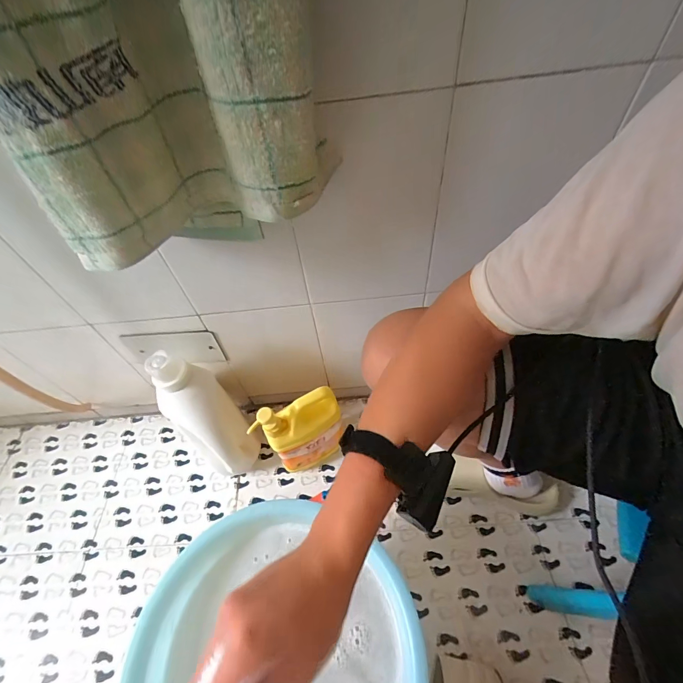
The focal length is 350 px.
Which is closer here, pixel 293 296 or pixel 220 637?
pixel 220 637

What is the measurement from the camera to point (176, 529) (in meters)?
0.74

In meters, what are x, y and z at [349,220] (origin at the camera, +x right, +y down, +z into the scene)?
(0.012, -0.177, 0.511)

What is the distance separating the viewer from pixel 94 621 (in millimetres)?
656

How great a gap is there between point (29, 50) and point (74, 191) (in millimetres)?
95

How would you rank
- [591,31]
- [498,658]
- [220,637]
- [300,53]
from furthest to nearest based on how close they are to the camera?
1. [498,658]
2. [591,31]
3. [300,53]
4. [220,637]

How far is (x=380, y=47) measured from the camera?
375mm

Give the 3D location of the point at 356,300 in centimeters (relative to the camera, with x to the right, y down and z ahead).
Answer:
(2.7, -7.4, 62.5)

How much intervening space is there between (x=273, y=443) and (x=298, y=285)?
294 mm

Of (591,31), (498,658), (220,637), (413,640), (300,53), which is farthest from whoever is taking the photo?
(498,658)

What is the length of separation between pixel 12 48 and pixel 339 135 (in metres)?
0.27

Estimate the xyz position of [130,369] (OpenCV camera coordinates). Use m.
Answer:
(-0.449, 0.060, 0.740)

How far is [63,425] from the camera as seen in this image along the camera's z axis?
911 mm

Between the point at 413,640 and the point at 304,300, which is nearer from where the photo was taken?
the point at 413,640

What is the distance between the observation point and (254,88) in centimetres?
28.5

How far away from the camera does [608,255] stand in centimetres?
22.3

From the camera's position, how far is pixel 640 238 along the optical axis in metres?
0.21

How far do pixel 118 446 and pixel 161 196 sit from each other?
2.453ft

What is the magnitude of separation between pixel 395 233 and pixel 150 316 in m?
0.45

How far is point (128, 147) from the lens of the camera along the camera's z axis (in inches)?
12.31

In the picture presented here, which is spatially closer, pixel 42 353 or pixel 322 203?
pixel 322 203

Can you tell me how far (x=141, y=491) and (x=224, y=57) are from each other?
33.69 inches

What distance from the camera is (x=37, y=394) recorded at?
0.64 meters
